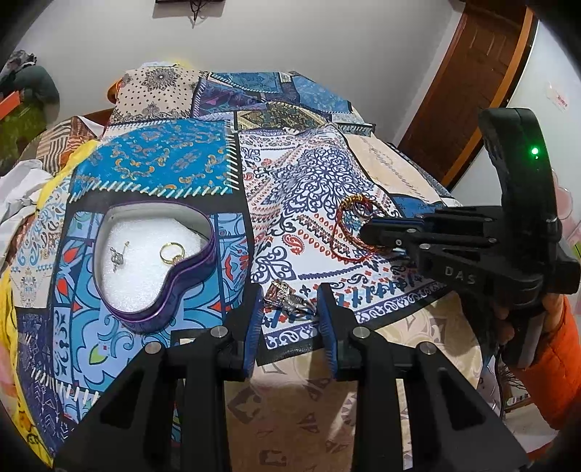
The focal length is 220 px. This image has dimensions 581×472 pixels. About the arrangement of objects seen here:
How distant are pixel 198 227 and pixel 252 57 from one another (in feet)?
4.659

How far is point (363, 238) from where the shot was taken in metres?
0.180

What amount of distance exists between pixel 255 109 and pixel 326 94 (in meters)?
0.385

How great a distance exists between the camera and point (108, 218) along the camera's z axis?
139 millimetres

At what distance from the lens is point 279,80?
677 millimetres

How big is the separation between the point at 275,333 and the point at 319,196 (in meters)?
0.125

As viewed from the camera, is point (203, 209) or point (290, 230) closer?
point (290, 230)

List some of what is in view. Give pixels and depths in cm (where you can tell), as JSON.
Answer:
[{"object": "patchwork cloth", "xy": [301, 174], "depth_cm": 22.2}, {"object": "gold ring", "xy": [171, 252]}, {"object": "silver earring", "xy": [117, 256], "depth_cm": 12.7}, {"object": "wooden door", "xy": [472, 91]}, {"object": "purple heart-shaped tin", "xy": [203, 276], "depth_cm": 15.7}, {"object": "sparkly silver ring", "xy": [289, 298]}]

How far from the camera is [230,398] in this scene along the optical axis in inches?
3.35

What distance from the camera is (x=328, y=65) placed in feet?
4.043

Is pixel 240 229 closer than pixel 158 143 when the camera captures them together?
Yes

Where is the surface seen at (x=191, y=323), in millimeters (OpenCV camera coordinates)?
(-68, 61, 133)

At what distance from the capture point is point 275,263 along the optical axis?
146 mm

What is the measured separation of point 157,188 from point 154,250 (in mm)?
98

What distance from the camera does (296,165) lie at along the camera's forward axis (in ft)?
0.838

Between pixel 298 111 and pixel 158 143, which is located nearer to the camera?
pixel 158 143

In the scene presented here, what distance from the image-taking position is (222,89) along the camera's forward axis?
0.507 m

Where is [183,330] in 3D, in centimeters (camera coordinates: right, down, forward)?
(-7.2, 6.5, 12.7)
